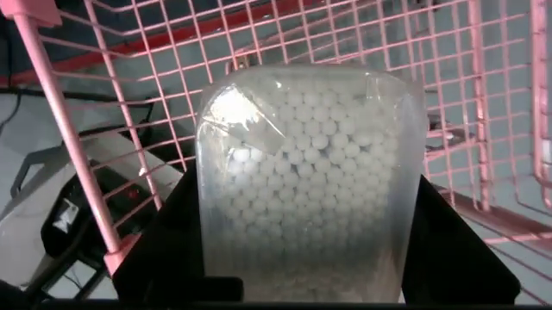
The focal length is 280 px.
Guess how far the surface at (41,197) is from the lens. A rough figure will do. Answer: Approximately 754 mm.
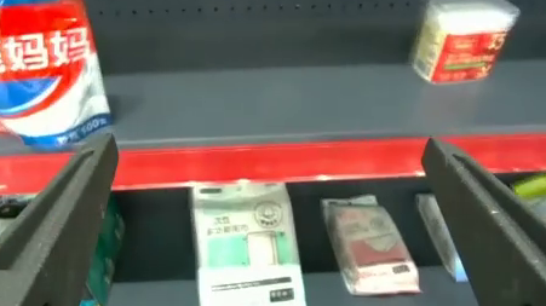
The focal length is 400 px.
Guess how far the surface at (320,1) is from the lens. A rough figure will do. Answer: Approximately 608 mm.
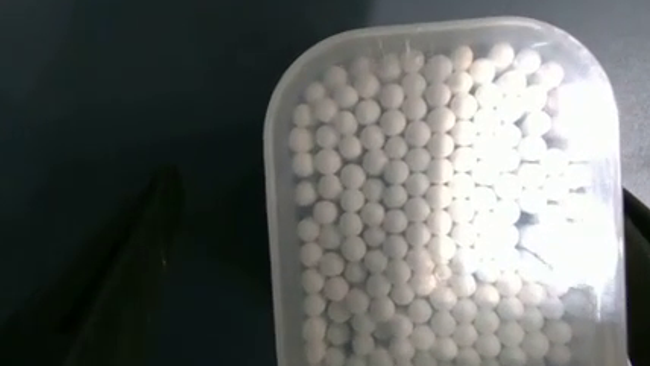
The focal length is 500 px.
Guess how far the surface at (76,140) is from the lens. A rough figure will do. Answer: Approximately 180 mm.
